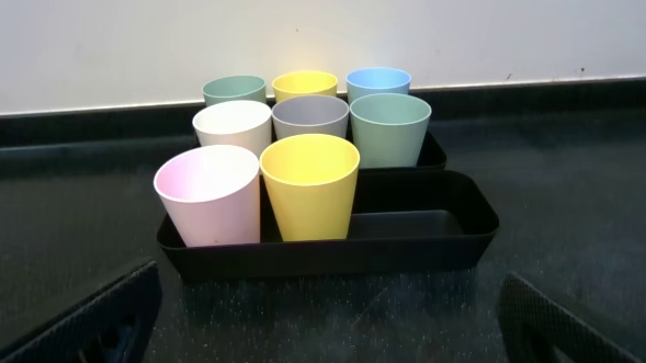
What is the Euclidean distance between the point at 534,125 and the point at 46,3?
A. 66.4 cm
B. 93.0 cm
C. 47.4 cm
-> A. 66.4 cm
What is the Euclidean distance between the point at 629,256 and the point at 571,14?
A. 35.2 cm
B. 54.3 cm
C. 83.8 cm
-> A. 35.2 cm
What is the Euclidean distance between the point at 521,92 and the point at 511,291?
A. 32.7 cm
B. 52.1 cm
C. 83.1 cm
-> B. 52.1 cm
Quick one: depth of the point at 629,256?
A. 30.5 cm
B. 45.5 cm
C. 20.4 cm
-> A. 30.5 cm
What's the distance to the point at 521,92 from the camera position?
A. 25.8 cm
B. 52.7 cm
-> B. 52.7 cm
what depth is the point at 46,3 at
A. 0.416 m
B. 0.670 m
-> A. 0.416 m
